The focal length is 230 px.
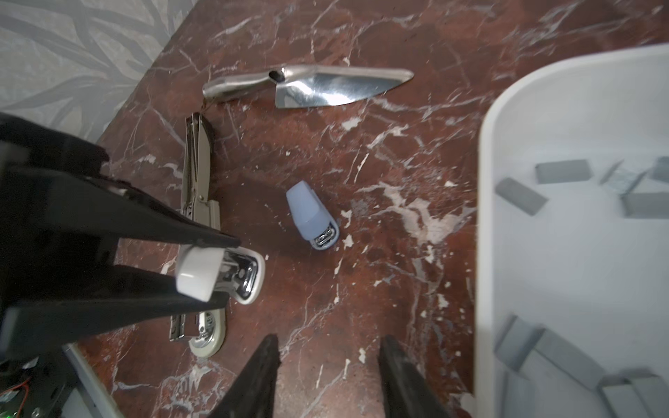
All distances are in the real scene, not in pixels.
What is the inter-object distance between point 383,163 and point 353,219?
5.9cm

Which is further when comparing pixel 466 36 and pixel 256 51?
pixel 256 51

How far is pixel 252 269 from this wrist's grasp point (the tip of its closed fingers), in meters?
0.060

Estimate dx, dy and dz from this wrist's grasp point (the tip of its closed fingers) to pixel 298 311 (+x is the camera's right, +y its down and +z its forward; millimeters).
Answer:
(-22, 30, 107)

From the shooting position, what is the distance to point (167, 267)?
10.87 inches

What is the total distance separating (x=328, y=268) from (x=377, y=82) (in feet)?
0.635

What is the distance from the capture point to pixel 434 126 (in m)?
0.219

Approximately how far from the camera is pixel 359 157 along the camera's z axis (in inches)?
9.31

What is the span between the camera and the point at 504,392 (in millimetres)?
136

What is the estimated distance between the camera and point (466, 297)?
0.528 feet

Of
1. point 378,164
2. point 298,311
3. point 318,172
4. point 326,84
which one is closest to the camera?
point 298,311

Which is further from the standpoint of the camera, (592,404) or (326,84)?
(326,84)

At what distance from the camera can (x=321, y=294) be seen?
0.653 ft

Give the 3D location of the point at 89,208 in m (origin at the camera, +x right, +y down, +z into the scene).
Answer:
(-0.097, -0.001, 0.096)

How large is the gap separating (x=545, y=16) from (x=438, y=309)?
272 mm

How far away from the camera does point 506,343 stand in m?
0.143

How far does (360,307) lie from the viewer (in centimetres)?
18.4

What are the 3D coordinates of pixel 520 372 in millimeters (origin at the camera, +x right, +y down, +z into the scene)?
(113, 88, 136)

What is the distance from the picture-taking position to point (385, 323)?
0.174m

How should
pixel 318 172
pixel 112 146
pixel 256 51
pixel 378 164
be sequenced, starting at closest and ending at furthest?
pixel 378 164 < pixel 318 172 < pixel 256 51 < pixel 112 146

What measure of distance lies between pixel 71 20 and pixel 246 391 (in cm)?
74.3

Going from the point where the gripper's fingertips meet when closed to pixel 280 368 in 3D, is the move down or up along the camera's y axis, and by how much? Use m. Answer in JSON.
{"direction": "down", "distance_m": 0.068}

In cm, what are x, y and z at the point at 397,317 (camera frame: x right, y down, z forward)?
(5.2, 7.3, 17.2)

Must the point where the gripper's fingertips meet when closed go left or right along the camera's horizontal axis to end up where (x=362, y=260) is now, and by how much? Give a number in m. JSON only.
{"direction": "right", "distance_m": 0.032}

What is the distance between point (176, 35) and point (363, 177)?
61.3 centimetres

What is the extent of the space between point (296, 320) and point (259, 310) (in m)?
0.038

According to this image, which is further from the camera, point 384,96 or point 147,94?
point 147,94
